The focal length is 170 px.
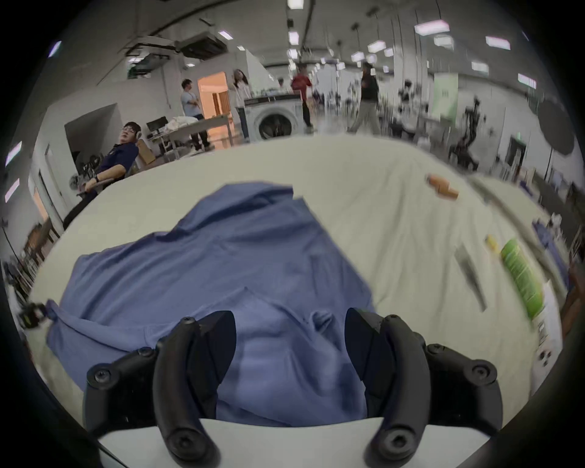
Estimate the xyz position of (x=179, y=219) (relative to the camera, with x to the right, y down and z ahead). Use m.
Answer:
(-0.246, -0.032, 0.324)

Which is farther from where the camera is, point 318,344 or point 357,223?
point 357,223

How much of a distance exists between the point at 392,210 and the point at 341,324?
239 millimetres

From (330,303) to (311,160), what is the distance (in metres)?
0.439

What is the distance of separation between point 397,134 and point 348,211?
4.615 m

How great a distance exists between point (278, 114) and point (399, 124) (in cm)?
356.4

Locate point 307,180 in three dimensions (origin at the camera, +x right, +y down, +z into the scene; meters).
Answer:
(0.035, -0.127, 0.393)

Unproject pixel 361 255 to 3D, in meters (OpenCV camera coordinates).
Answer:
(0.094, 0.029, 0.223)

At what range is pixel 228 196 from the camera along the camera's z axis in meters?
0.287

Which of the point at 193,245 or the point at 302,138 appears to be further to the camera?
the point at 302,138

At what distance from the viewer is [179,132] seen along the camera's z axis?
4.742 ft

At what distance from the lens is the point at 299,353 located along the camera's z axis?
136 mm

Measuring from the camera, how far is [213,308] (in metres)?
0.174

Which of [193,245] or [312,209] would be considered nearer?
[193,245]

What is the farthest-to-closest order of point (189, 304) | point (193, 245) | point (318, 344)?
point (193, 245), point (189, 304), point (318, 344)

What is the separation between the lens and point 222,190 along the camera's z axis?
11.89 inches

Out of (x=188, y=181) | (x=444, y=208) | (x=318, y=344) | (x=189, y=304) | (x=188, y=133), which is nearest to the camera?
(x=318, y=344)

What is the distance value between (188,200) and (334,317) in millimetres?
415

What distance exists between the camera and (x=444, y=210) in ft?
0.933

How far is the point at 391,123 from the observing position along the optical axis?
3361mm

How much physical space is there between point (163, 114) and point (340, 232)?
735.7cm

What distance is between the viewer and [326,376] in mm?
117

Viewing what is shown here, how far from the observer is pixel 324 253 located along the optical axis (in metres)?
0.212
